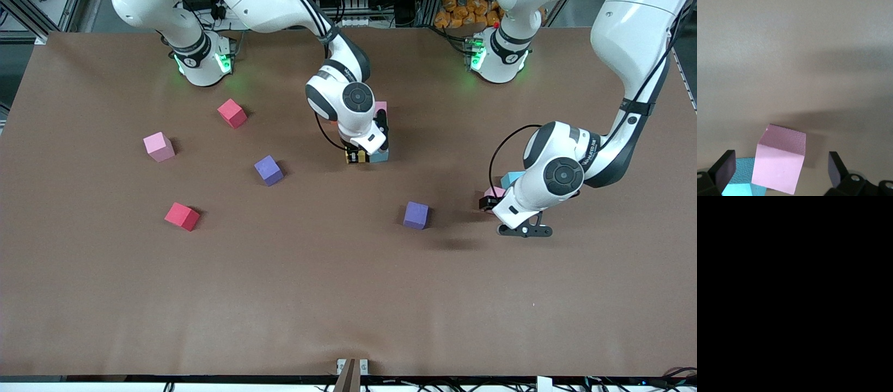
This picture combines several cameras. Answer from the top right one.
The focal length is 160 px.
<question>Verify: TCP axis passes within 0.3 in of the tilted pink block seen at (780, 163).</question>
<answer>Nope.</answer>
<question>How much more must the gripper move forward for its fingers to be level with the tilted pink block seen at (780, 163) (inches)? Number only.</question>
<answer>1.2</answer>
